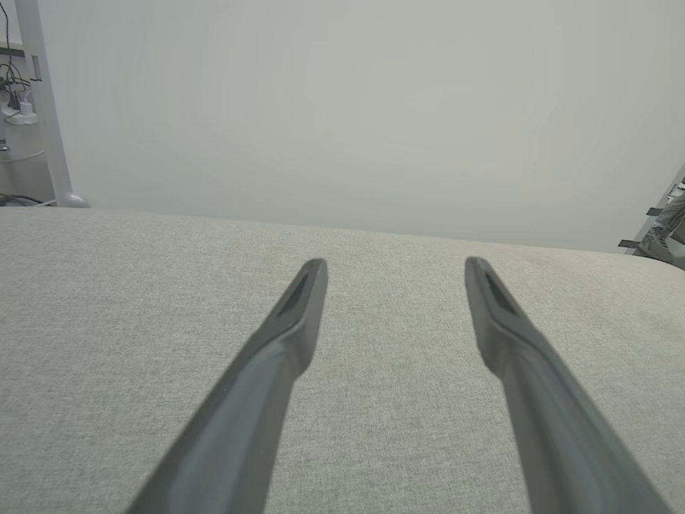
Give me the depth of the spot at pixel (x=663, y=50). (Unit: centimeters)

52.4 cm

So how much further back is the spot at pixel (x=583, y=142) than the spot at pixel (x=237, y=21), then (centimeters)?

13.0 cm

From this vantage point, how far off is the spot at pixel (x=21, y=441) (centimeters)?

18.5 cm

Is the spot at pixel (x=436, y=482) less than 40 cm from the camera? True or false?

True

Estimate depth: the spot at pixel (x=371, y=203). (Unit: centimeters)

66.9 cm

